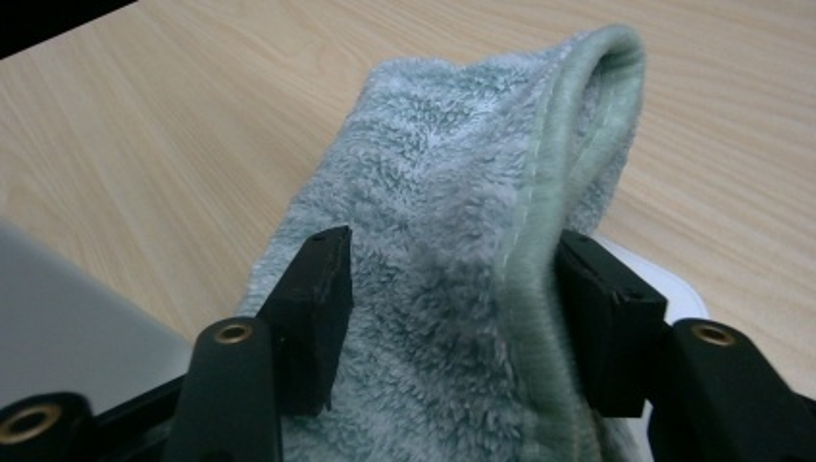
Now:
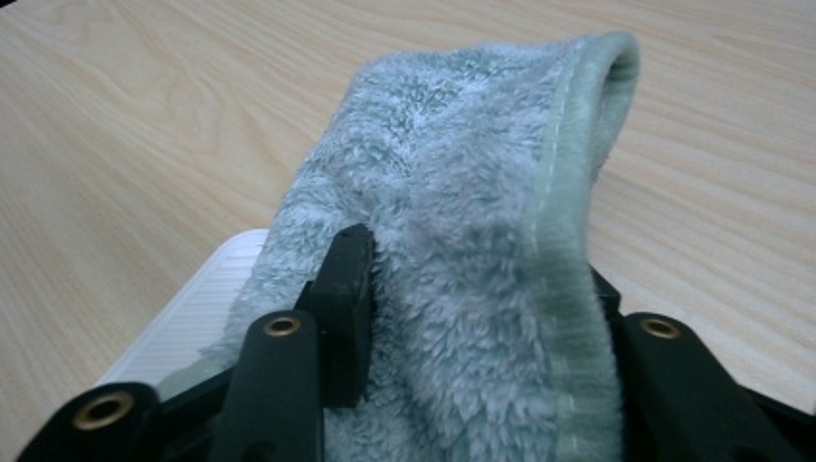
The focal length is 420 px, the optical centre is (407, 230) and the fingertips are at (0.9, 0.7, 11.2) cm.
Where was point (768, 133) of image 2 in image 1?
out of view
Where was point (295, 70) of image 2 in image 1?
[426, 43]
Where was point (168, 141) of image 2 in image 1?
[321, 92]
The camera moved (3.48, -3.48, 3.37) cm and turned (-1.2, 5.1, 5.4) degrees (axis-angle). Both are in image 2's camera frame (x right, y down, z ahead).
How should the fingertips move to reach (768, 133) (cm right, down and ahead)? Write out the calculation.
Match in image 1: out of view, so can't triangulate
Estimated depth ≈ 15.9 cm
Right of the camera = (x - centre x) × depth / focal length = (768 - 407) × 15.9 / 420 = 13.7 cm
Down from the camera = (y - centre y) × depth / focal length = (133 - 230) × 15.9 / 420 = -3.7 cm
Offset = (right, down, depth) - fingertips = (13.7, -3.7, 15.9) - (0.9, 0.7, 11.2) = (12.8, -4.4, 4.7) cm
Between the fingers? no
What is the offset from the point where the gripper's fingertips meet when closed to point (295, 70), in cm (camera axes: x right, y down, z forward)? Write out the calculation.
Match in image 1: (426, 43)
Lens distortion: small
Without the rotation = (426, 43) rotated by (1.2, -5.1, -5.4) degrees = (370, 33)
Disparity in x = 370 - 295 = 75 px
Pixels from centre = 370 - 407 = -37 px
Depth = (focal length × move right - pixels from centre × move ahead) / disparity = (420 × 3.48 - (-37) × 3.37) / 75 = (1461.6 - (-124.69)) / 75 = 1586.29 / 75 = 21.2 cm
Right of the camera = (x - centre x) × depth / focal length = (295 - 407) × 21.2 / 420 = -5.7 cm
Down from the camera = (y - centre y) × depth / focal length = (70 - 230) × 21.2 / 420 = -8.1 cm
Offset = (right, down, depth) - fingertips = (-5.7, -8.1, 21.2) - (0.9, 0.7, 11.2) = (-6.6, -8.8, 10.0) cm
Between the fingers? no
